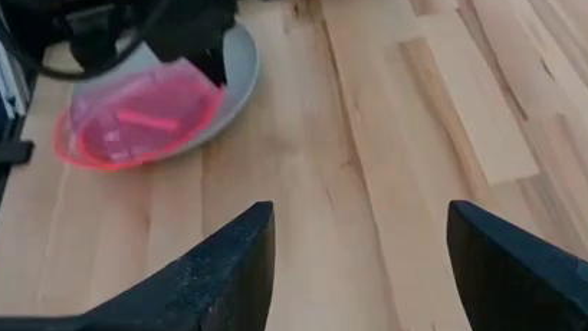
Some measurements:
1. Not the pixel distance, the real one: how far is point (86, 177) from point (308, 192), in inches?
8.4
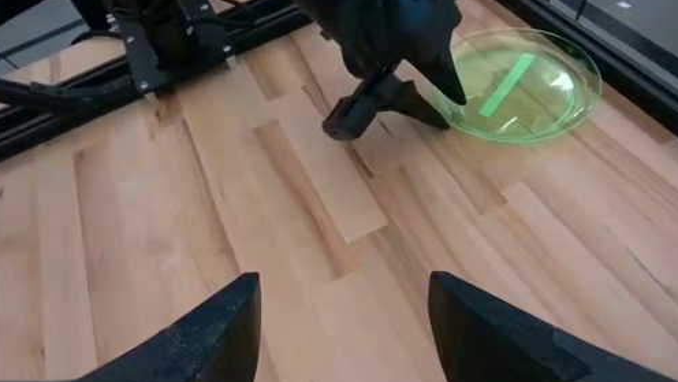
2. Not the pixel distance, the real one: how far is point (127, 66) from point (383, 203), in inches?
15.3
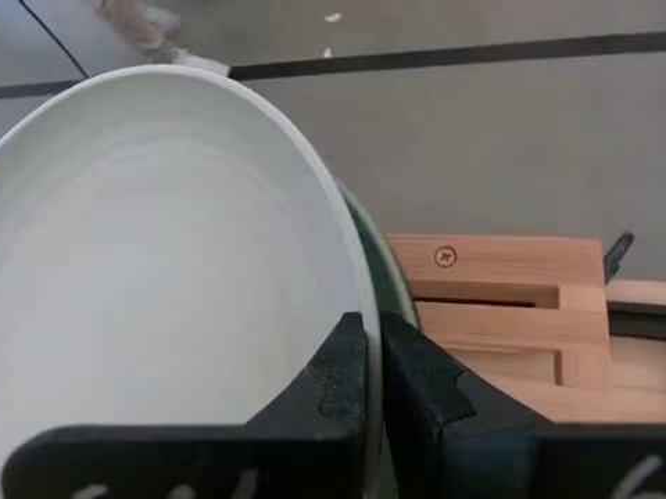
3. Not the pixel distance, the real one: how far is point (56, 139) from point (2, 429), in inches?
4.3
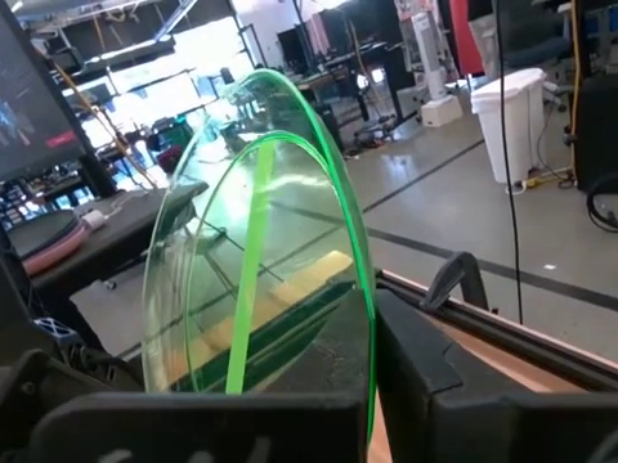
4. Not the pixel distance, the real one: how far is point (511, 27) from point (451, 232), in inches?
90.6
